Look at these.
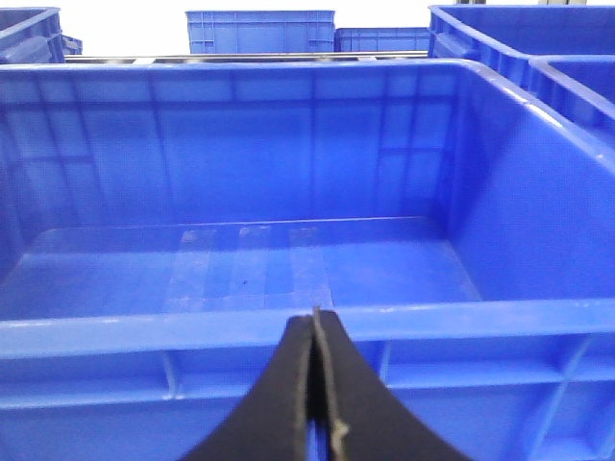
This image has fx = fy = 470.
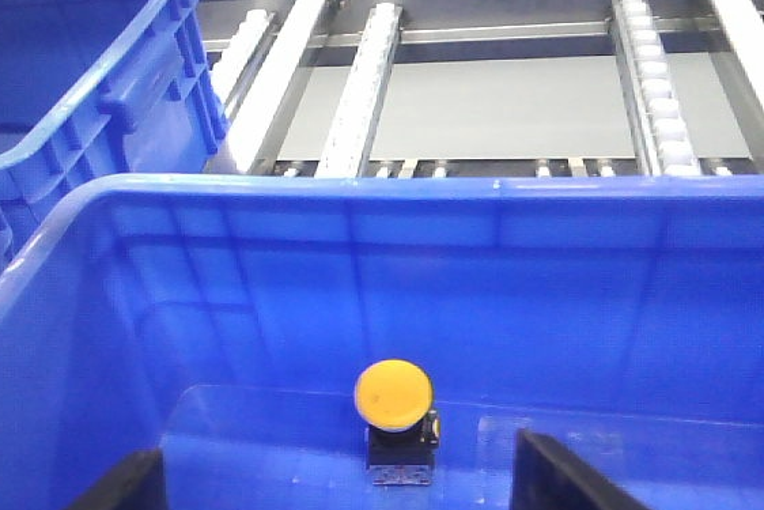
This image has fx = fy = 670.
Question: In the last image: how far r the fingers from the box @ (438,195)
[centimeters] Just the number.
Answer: 21

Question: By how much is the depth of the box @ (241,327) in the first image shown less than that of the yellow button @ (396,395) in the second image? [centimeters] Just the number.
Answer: 18

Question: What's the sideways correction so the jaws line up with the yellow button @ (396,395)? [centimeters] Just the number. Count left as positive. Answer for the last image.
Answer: -3

